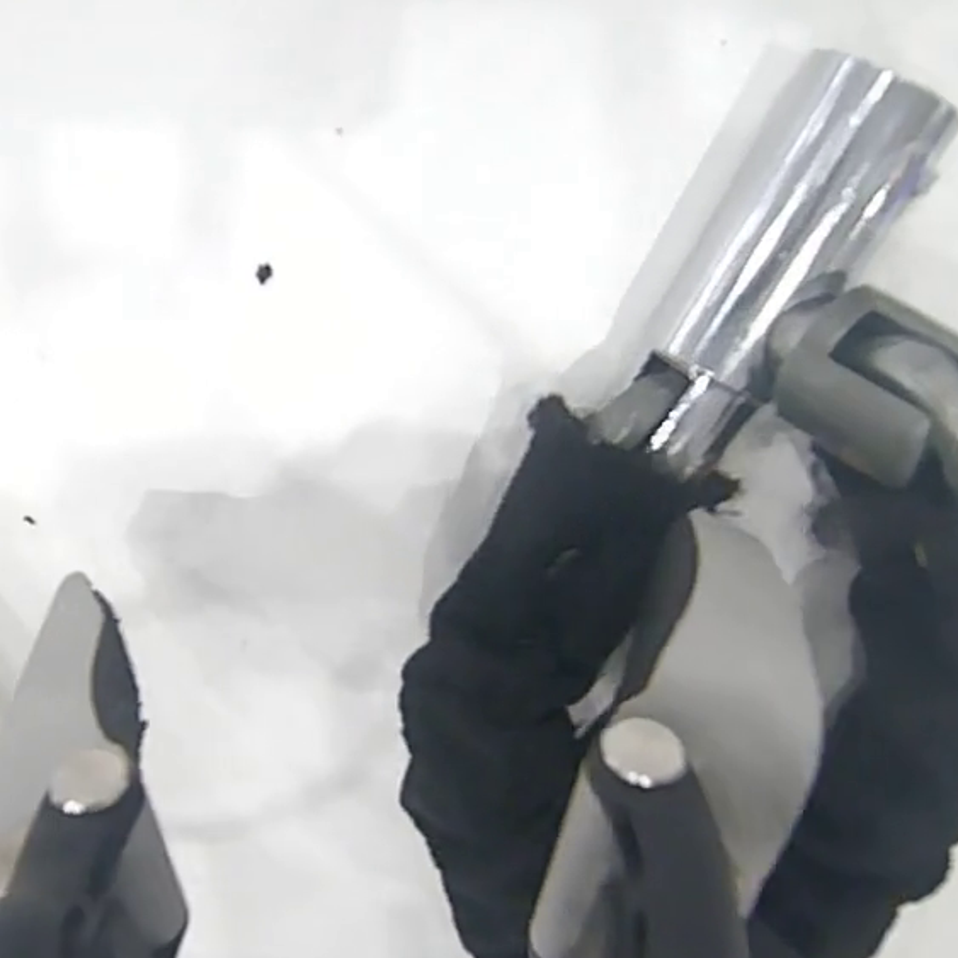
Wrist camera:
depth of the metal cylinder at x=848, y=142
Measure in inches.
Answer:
3.4 in.
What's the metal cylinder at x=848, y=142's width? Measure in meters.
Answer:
0.017 m.
